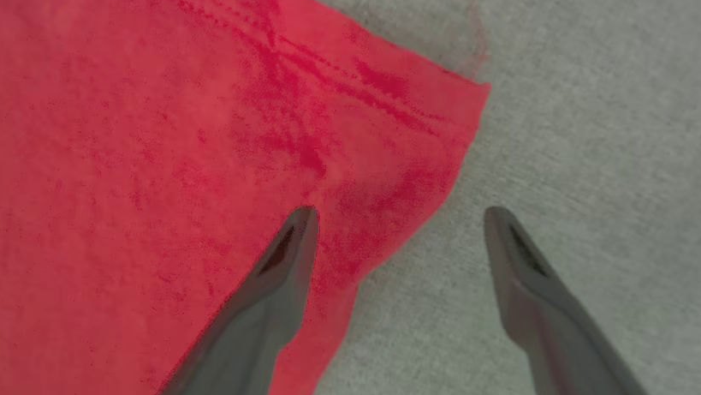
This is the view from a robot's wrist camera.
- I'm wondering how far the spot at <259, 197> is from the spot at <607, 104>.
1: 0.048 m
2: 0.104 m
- 2
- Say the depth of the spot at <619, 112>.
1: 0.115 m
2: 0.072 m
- 1
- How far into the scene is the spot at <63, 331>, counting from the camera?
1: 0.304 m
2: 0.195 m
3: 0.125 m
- 3
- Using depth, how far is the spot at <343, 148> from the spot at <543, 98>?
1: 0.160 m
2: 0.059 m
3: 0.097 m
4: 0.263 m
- 2
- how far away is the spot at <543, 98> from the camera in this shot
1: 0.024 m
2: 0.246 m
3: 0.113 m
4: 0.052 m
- 3
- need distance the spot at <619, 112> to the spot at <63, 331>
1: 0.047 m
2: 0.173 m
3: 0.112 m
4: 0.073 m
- 2
